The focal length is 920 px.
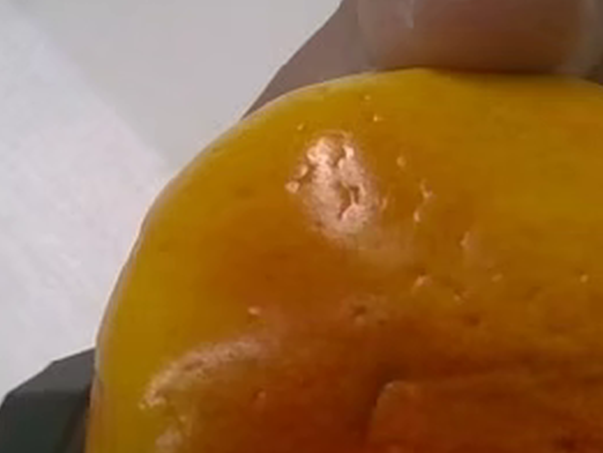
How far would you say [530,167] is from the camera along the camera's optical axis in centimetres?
7.0

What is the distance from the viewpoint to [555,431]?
0.206 ft

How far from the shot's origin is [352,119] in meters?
0.074

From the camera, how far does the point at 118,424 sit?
0.068m

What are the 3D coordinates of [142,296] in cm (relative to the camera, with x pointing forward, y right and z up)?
(7.2, -1.2, -0.6)

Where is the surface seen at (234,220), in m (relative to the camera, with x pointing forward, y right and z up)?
(0.071, -0.005, 0.000)

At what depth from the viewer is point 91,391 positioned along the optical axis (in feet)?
0.244

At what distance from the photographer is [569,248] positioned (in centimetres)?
6.6

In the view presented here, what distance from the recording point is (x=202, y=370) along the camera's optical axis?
6.6 centimetres

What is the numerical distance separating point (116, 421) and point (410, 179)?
0.029 metres

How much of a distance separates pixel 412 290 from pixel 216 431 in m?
0.017

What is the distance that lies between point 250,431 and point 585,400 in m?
0.024

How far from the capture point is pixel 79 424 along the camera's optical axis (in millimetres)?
77

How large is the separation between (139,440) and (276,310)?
0.046 feet

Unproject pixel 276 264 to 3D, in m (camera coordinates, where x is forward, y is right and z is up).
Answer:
(0.068, -0.002, -0.003)

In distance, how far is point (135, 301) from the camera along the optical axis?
7.3 cm
